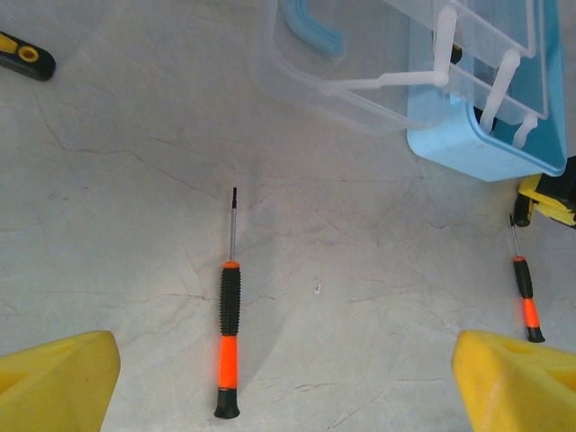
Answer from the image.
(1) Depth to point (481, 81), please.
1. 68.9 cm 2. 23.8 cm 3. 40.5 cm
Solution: 2
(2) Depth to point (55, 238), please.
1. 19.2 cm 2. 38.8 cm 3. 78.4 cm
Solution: 1
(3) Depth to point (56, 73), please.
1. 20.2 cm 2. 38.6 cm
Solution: 1
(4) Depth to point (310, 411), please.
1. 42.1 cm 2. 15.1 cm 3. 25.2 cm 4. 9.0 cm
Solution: 3
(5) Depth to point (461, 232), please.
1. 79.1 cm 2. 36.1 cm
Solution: 2
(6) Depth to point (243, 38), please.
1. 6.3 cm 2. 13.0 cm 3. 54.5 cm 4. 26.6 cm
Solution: 4
